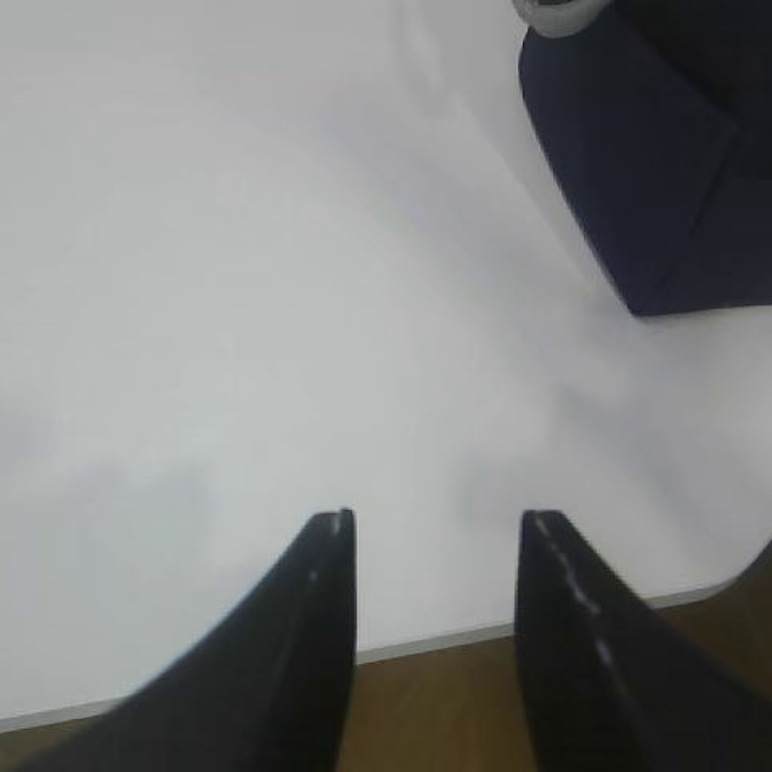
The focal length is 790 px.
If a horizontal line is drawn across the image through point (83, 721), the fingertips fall above it.
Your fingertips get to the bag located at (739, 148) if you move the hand 4.2 in to the right, 1.8 in up and 7.4 in forward.
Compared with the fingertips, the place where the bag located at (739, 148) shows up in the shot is higher.
